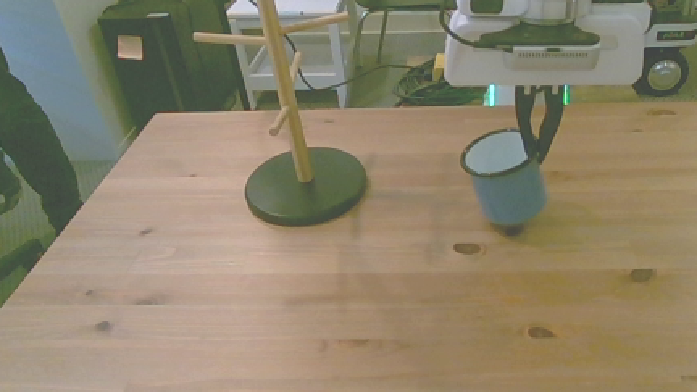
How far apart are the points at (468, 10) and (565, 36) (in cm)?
10.2
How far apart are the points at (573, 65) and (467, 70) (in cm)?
10.6
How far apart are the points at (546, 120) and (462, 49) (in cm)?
12.4
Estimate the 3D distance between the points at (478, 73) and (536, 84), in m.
0.061
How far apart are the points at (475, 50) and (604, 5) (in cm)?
13.1
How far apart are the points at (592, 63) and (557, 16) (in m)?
0.077
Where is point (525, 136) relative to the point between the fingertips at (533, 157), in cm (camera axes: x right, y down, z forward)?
-1.3, -2.3, -2.7
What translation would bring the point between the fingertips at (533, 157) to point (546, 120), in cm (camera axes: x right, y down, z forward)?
0.8, -4.0, -3.9
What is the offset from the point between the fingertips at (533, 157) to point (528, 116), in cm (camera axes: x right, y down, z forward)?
-1.1, -4.3, -4.0
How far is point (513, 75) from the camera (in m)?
0.628
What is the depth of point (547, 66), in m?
0.622
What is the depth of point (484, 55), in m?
0.618
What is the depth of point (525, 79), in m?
0.631
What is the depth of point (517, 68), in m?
0.624
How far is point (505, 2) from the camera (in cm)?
57.1
